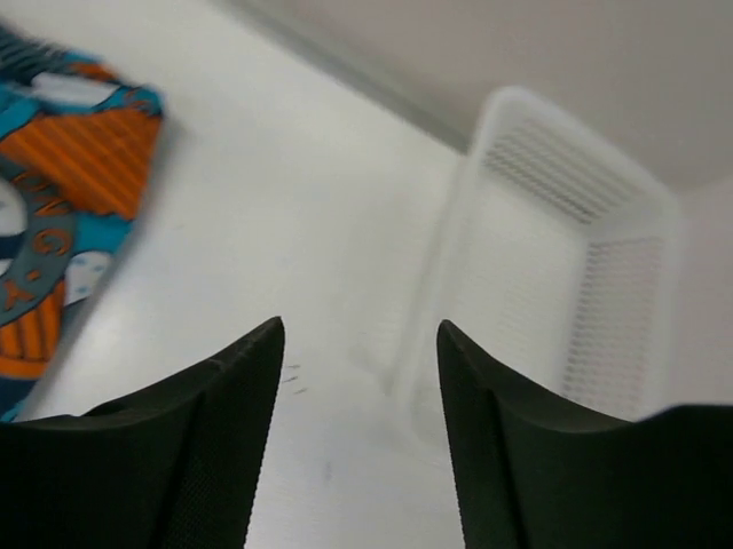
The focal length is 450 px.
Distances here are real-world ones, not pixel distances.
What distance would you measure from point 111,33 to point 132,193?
0.525 ft

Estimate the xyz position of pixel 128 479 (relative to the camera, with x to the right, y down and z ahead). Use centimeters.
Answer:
(-3.3, 2.8, 5.9)

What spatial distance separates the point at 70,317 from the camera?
31.9 centimetres

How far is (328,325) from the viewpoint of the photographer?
16.55 inches

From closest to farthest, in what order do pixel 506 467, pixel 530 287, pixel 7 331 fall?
pixel 506 467 → pixel 7 331 → pixel 530 287

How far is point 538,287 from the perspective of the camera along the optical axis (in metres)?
0.52

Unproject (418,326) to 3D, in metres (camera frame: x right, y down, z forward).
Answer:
(0.033, 0.043, 0.353)

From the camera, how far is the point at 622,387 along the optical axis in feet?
1.45

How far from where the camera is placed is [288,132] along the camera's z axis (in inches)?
17.16

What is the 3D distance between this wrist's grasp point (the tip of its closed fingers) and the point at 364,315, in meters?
0.29

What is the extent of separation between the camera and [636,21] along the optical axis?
334 mm

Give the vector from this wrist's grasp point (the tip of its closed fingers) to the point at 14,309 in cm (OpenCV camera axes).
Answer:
(-23.2, 0.6, 14.3)

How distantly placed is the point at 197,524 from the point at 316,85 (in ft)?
1.46

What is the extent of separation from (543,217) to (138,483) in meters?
0.54

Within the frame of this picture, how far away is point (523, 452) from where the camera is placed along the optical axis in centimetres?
6.1

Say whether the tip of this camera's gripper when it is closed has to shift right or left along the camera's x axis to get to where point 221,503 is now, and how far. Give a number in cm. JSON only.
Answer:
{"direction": "left", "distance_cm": 2.6}

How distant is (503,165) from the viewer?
492 mm

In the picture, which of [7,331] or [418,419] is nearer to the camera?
[7,331]

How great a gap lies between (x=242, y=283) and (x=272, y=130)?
15.0 cm

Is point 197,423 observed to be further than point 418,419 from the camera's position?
No

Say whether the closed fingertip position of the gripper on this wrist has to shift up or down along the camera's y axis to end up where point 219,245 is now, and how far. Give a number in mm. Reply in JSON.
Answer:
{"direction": "up", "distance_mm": 42}

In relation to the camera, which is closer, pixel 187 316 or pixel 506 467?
pixel 506 467

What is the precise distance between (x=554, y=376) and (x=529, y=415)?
474mm

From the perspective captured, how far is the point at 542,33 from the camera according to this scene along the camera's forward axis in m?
0.37

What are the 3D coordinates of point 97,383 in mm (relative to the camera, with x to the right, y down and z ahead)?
(-214, 87, 342)

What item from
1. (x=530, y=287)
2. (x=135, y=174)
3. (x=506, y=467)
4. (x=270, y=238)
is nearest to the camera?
(x=506, y=467)

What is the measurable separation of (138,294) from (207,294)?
0.05 meters
